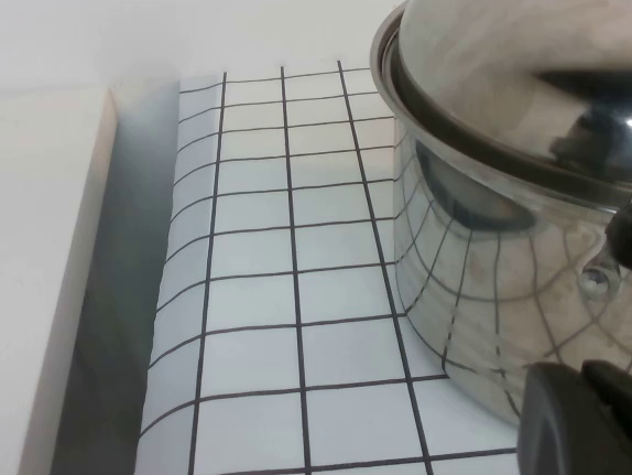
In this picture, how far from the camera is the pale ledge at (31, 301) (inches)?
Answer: 15.0 inches.
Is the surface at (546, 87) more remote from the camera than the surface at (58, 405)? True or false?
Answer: False.
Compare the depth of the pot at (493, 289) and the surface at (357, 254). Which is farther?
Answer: The surface at (357, 254).
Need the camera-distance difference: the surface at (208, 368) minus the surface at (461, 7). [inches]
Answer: 3.3 inches.
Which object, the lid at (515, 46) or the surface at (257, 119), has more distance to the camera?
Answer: The surface at (257, 119).
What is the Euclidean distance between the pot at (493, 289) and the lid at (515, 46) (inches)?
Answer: 3.5 inches.
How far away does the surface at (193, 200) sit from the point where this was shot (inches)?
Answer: 17.8 inches.
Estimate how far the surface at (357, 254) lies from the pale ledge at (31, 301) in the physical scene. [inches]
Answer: 7.4 inches.
